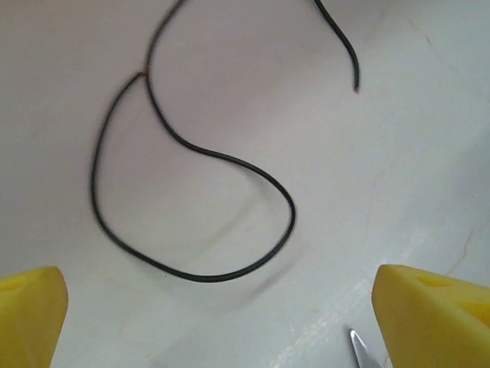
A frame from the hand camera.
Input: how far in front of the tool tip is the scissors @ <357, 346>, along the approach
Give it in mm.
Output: Approximately 56 millimetres.
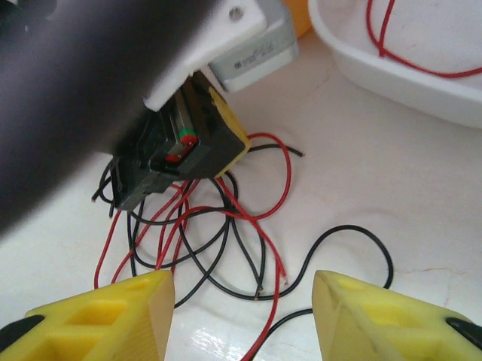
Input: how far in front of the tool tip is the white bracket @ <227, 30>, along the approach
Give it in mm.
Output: Approximately 67 millimetres.
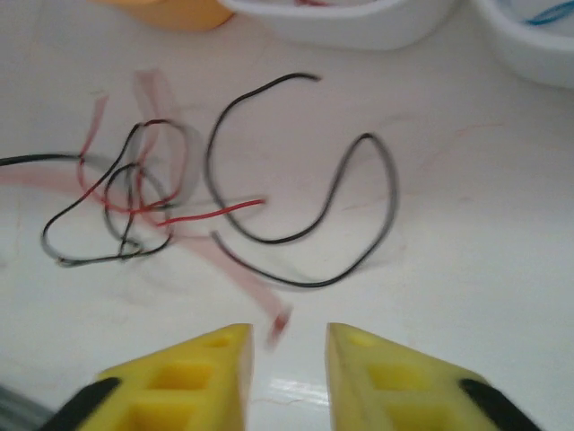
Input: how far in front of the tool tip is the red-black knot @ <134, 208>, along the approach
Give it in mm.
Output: Approximately 232 millimetres.
